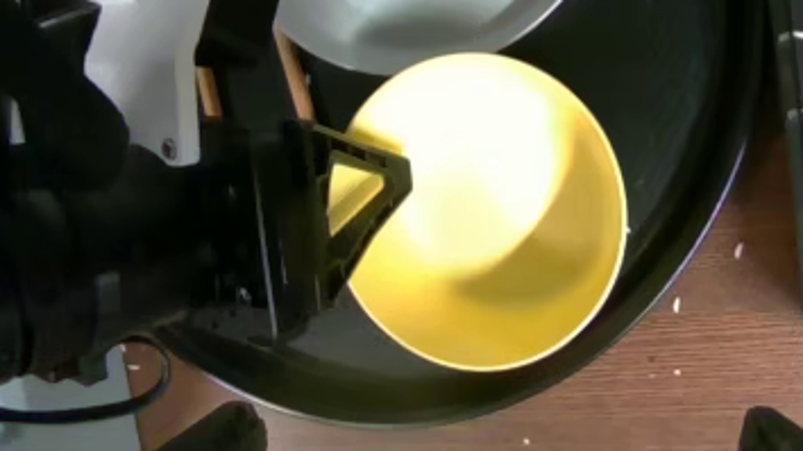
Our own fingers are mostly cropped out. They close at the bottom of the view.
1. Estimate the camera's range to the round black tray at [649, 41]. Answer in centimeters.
about 29.8 centimetres
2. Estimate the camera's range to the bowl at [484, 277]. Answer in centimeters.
about 32.4 centimetres
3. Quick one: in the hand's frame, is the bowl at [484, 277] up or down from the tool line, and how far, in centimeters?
10.5 centimetres down
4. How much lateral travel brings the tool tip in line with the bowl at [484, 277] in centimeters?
0.6 centimetres to the left
